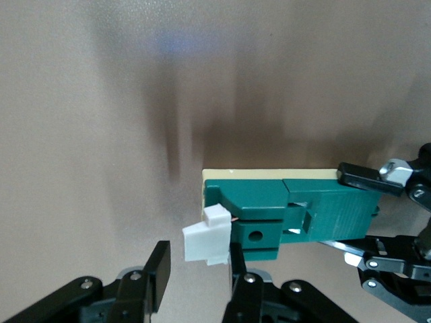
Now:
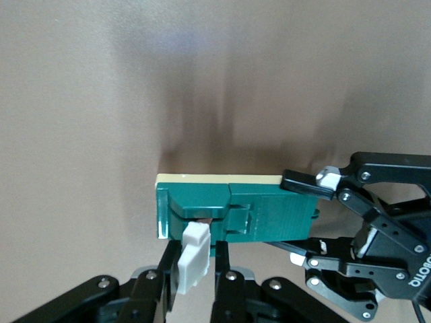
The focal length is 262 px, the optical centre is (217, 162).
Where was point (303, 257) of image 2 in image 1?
[359, 257]
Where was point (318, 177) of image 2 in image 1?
[382, 172]
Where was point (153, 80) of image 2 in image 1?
[201, 64]
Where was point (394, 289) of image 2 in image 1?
out of view
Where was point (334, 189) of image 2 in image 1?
[403, 185]
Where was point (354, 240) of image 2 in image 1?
[418, 240]
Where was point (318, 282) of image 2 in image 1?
[376, 284]
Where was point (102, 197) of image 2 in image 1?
[140, 196]
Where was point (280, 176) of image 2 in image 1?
[335, 170]
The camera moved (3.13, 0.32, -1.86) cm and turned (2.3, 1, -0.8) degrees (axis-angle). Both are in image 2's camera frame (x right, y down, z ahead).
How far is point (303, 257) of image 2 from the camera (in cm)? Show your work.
Same point in image 1: (359, 257)
Lens distortion: small
With the camera's turn undone = (359, 257) rotated by (-2.3, -1, 0.8) degrees = (354, 270)
Disparity in x = 354 - 303 = 51 px
Pixels from centre = 354 - 217 = 137 px
Depth = (focal length * move right - pixels from centre * move ahead) / disparity = (262 * 3.13 - 137 * (-1.86)) / 51 = (820.06 - (-254.82)) / 51 = 1074.88 / 51 = 21.1 cm
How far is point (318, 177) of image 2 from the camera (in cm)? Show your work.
Same point in image 1: (382, 172)
Lens distortion: small
With the camera's turn undone = (382, 172) rotated by (-2.3, -1, 0.8) degrees = (376, 185)
Disparity in x = 376 - 318 = 58 px
Pixels from centre = 376 - 217 = 159 px
Depth = (focal length * move right - pixels from centre * move ahead) / disparity = (262 * 3.13 - 159 * (-1.86)) / 58 = (820.06 - (-295.74)) / 58 = 1115.8 / 58 = 19.2 cm
